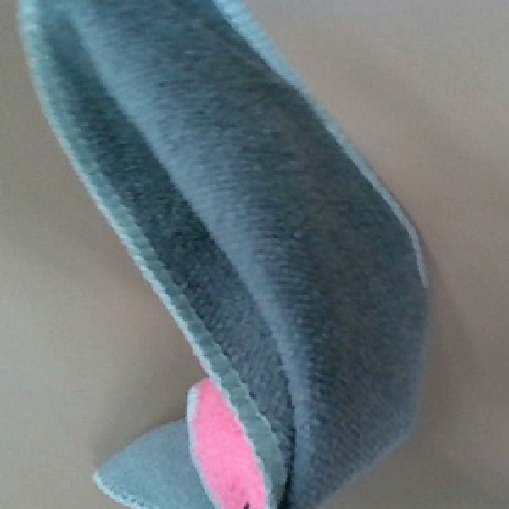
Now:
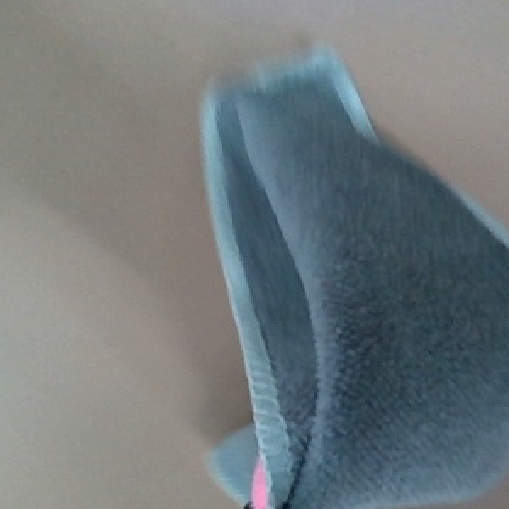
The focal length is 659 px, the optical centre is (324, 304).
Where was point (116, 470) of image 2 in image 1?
[75, 485]
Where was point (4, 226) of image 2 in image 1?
out of view
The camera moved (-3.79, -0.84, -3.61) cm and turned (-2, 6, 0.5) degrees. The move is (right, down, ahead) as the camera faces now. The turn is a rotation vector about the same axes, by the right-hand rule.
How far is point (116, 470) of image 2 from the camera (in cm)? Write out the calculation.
Match in image 1: (75, 485)
Lens distortion: small
With the camera's turn undone = (75, 485) rotated by (2, -6, -0.5) degrees = (-3, 471)
Shift in x = -3 − 116 = -119 px
Pixels from centre = -3 − 324 = -327 px
Depth = (focal length × move right − pixels from centre × move ahead) ÷ shift = (659 × (-3.79) − (-327) × (-3.61)) ÷ (-119) = (-2497.61 − 1180.47) ÷ (-119) = -3678.08 ÷ (-119) = 30.9 cm
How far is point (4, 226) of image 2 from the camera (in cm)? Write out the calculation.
Match in image 1: out of view, so can't triangulate
Estimated depth ≈ 26.0 cm
